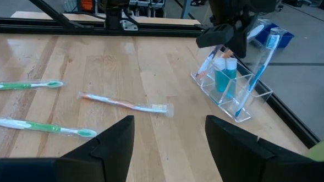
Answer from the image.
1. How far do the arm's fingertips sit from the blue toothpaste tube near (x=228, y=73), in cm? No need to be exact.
roughly 33cm
